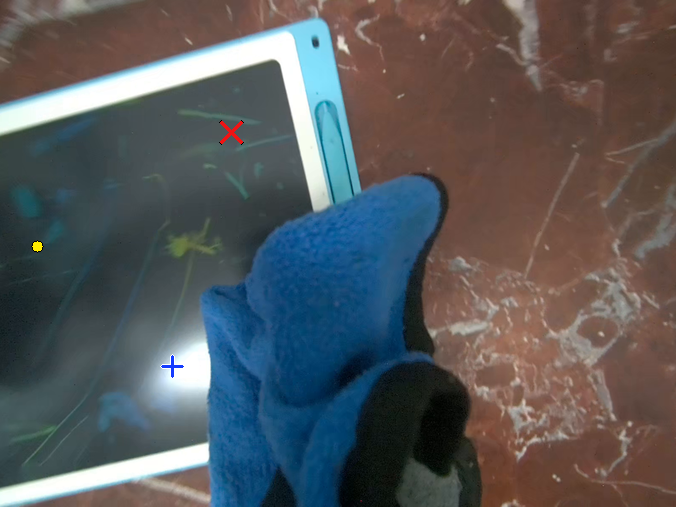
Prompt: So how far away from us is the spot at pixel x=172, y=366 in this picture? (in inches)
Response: 5.9 inches

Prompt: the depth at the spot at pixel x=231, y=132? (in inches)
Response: 5.2 inches

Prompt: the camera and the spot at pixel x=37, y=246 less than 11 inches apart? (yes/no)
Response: Yes

